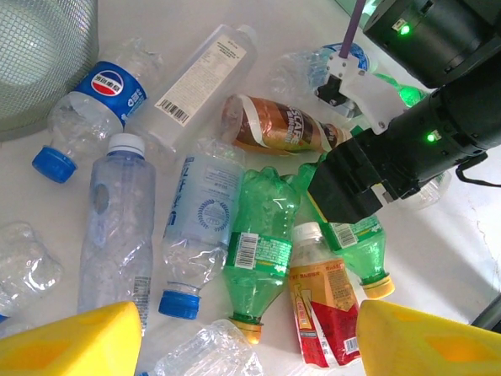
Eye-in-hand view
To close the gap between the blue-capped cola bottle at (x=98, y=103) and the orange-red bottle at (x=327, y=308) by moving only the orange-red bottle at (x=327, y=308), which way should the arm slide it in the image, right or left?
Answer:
left
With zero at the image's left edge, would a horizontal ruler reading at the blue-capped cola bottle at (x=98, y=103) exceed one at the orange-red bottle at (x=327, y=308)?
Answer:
no
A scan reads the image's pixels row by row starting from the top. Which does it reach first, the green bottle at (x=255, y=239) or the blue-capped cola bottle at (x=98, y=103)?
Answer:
the blue-capped cola bottle
